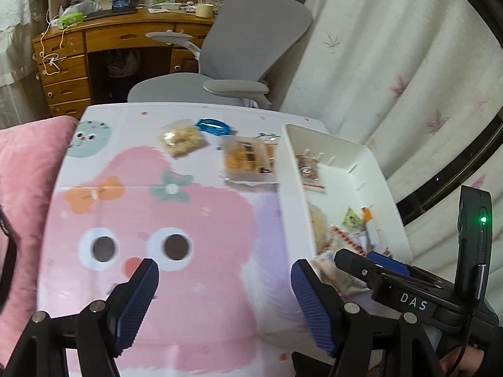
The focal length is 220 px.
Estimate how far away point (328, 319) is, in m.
0.07
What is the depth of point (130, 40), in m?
0.84
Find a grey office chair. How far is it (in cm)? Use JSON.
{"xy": [241, 45], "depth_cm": 70.2}
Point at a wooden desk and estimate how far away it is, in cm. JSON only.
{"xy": [109, 45], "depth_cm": 82.3}
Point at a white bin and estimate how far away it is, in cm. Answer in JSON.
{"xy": [295, 185], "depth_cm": 32.9}
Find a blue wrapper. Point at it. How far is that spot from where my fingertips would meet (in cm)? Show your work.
Where the fingertips would meet: at (222, 263), depth ≈ 13.1 cm
Blue wrapper: at (213, 126), depth ≈ 44.8 cm
Forward = object depth − fingertip depth = 44.8 − 13.1 = 31.7 cm
Right of the fingertips ≈ -2.0 cm
Down from the fingertips ≈ -20.2 cm
Total distance = √(forward² + right² + down²) = √(31.7² + (-2.0)² + (-20.2)²) = 37.6 cm
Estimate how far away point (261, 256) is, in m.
0.34
